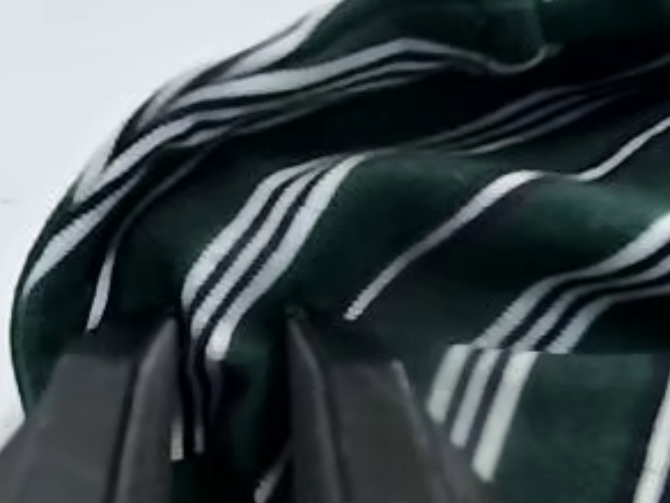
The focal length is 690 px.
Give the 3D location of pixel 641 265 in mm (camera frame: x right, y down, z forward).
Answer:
(37, 2, 96)

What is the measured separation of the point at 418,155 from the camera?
0.307ft

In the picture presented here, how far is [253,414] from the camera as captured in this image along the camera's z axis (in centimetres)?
8.4

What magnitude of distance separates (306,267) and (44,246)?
0.036m

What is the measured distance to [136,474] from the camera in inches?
2.32

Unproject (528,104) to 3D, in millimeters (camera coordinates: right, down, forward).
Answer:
(28, -22, 109)

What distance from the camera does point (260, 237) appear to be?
8.8cm

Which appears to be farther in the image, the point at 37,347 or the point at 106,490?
the point at 37,347

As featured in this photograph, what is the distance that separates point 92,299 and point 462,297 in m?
0.049

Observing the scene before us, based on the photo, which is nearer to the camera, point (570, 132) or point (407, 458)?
point (407, 458)

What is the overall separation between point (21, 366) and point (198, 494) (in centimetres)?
3.0

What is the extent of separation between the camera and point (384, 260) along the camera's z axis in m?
0.092

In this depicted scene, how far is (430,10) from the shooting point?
0.322ft

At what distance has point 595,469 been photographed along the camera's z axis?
0.083m

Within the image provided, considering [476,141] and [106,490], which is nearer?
[106,490]

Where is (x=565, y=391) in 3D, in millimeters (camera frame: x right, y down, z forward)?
(26, 16, 88)

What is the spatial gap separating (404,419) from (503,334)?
0.032 meters

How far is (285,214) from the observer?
89 mm

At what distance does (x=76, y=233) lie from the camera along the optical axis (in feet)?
0.291
